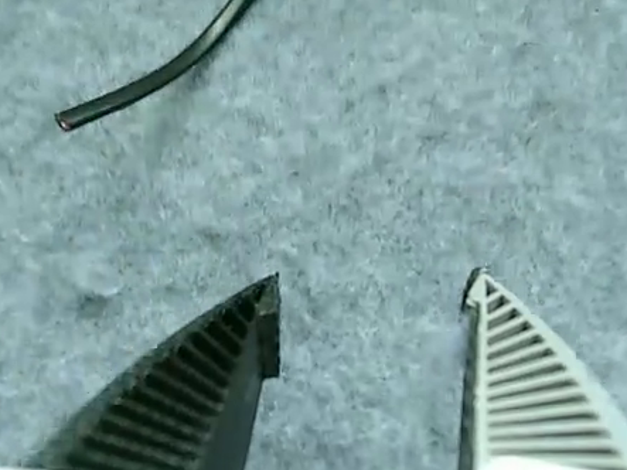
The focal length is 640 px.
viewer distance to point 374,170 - 16.9 cm.
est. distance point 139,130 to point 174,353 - 8.7 cm.
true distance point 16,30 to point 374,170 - 11.0 cm.
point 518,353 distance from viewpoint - 10.5 cm.
